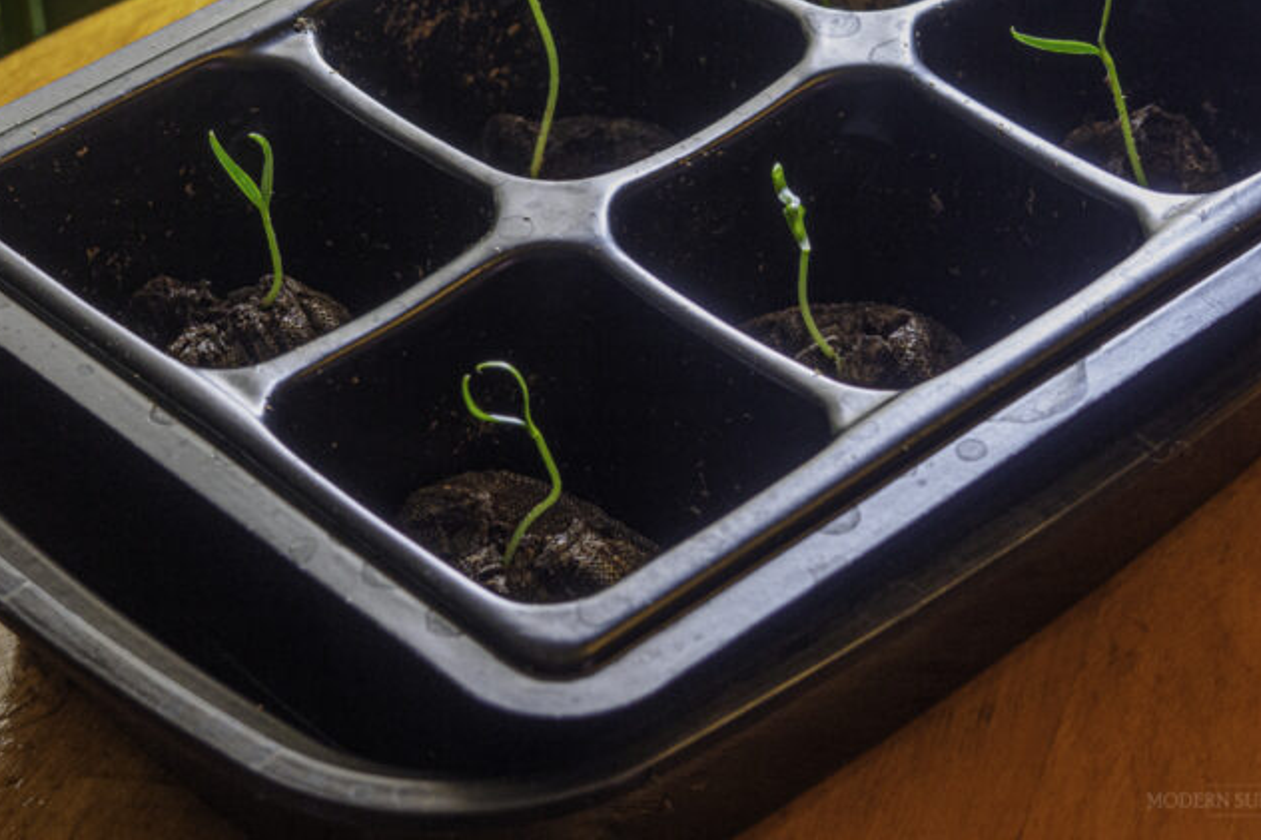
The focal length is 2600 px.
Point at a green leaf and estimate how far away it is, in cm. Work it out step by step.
Position in the image: (1054, 44)
Endpoints: (1010, 36), (1098, 50)
Span in pixels = √((1098 - 1010)² + (50 - 36)²) = 89 px
Real span ≈ 1.4 cm
Distance from the camera = focal length × real span / span in pixels = 2600 × 1.4 / 89 = 40.9 cm
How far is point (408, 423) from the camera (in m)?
0.380
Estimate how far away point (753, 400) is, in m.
0.364
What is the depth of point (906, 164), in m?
0.412
